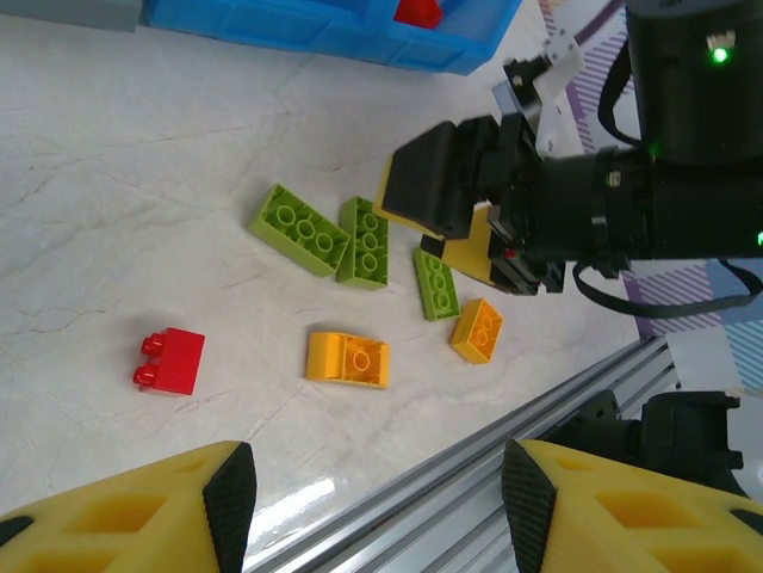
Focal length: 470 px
<question>Does the hand's line of travel pass the blue container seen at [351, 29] at a distance of 45mm or less?</question>
<answer>No</answer>
<question>Verify: TCP axis passes within 31mm of the green brick seen at [287, 223].</question>
<answer>No</answer>
<question>Must the end effector translate rightward to align with the lime green lego seen at [435, 277]?</question>
<answer>Yes</answer>
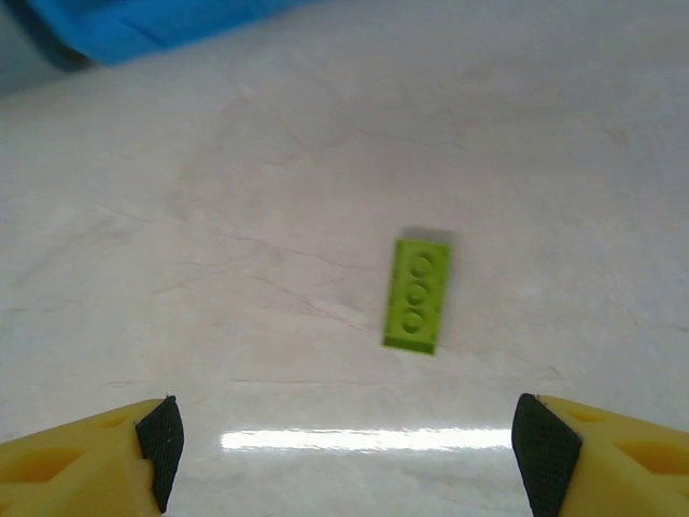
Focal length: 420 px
<question>Must the end effector translate rightward to align with the blue bin seen at [111, 31]?</question>
<answer>No</answer>
